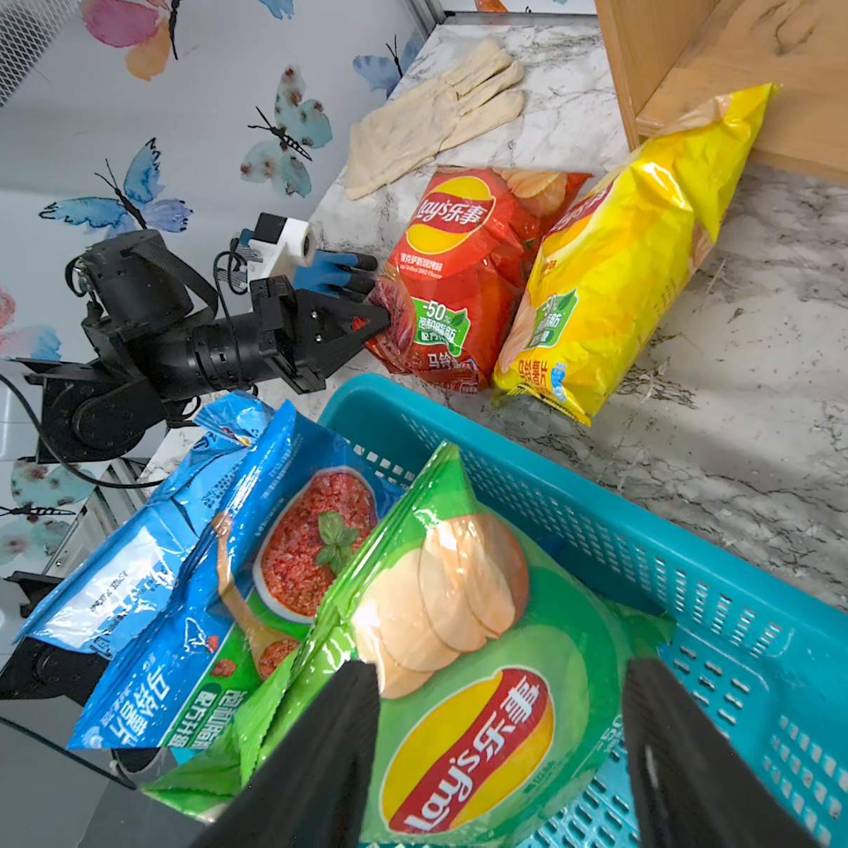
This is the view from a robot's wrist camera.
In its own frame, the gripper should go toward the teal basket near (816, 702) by 0.152 metres to the right and 0.120 metres down.
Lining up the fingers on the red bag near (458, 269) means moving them 0.025 metres to the left and 0.023 metres up.
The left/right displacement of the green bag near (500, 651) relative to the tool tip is 0.004 metres to the right.
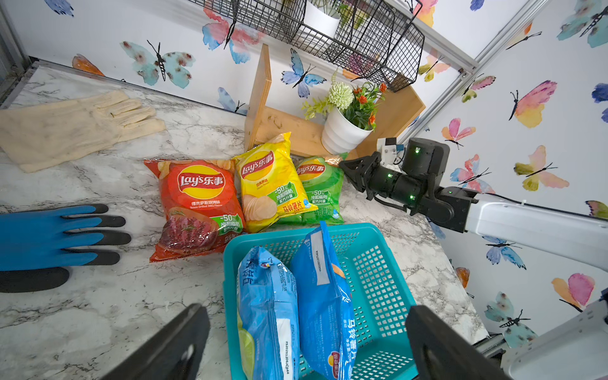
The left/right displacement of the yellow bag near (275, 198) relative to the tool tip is 0.062 metres to the left.
